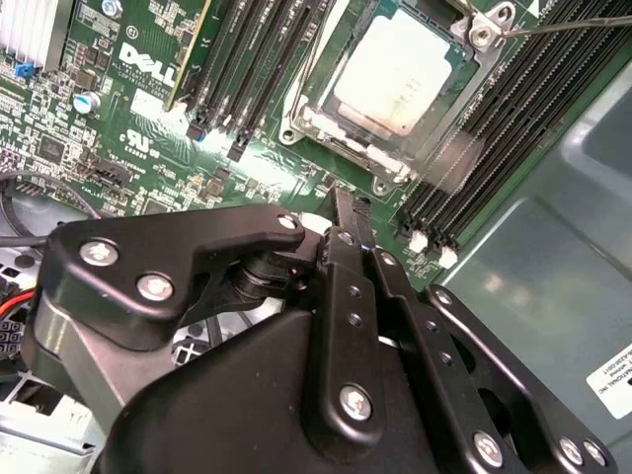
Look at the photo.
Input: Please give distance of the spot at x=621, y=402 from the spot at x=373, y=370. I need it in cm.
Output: Approximately 10.3 cm.
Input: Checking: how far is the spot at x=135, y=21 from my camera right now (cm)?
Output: Estimated at 17.0 cm.
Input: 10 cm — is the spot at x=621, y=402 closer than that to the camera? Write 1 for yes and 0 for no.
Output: 0
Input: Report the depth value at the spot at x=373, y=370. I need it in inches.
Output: That's 2.9 in.
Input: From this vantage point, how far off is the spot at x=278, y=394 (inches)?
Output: It's 2.6 in away.
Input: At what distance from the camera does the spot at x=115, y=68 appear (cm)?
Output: About 17.9 cm from the camera.
